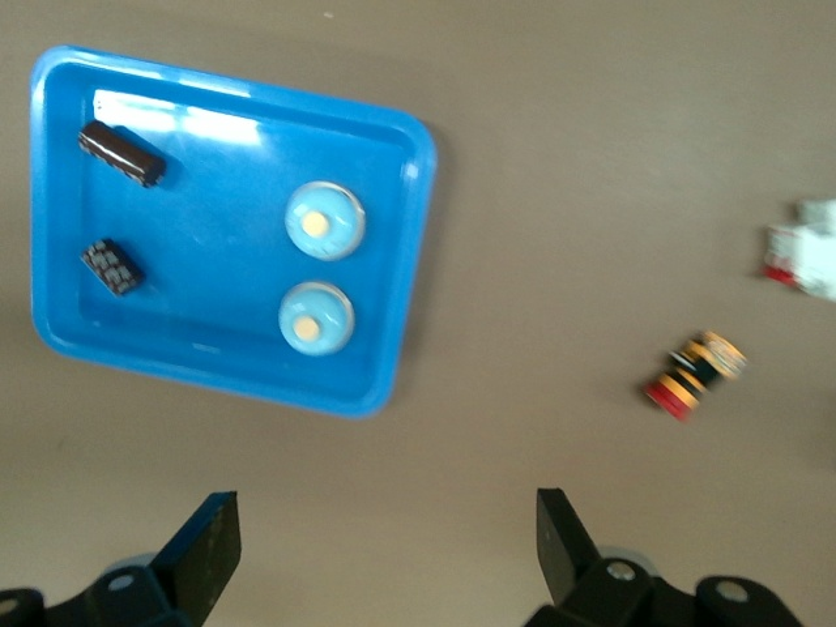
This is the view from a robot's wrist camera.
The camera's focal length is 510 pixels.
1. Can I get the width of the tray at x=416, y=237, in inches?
About 13.2in across.
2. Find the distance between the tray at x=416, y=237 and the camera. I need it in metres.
About 0.414m.
